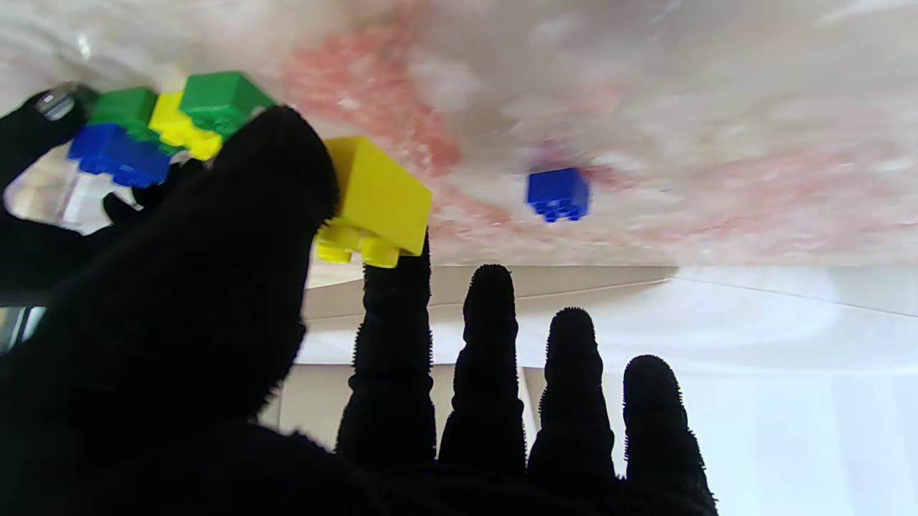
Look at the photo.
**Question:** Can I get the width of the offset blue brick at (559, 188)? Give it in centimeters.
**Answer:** 4.1

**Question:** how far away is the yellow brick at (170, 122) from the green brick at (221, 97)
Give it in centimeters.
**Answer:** 4.2

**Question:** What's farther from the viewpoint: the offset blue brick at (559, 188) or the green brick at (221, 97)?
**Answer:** offset blue brick

